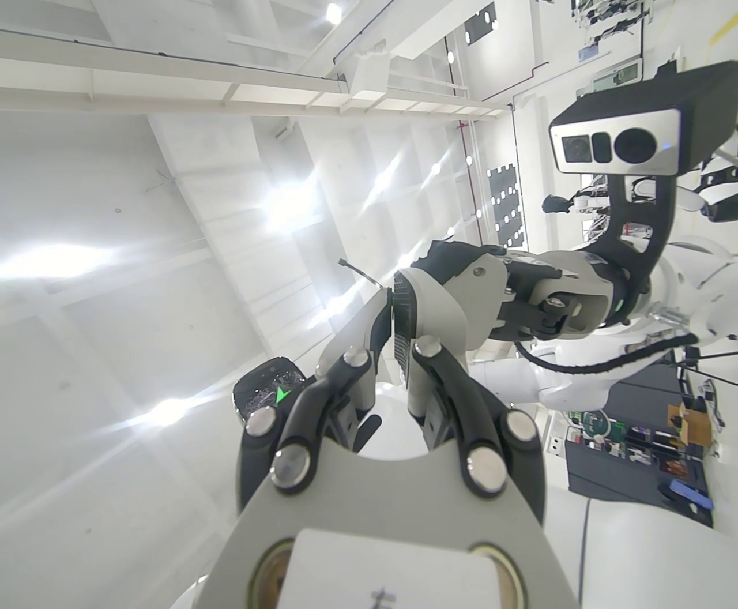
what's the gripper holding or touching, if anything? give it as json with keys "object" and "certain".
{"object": "possibly a thin dark stick-like piece at the fingertips", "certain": false}
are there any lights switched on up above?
yes, several are on
Compute the depth of the ceiling at (116, 173) in camera coordinates. Give it in m. Just the number.
2.17
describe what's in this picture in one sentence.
a gripper with pale fingers and black linkages points up toward a bright white ceiling, with another robot arm and a cluttered work area off to the right.
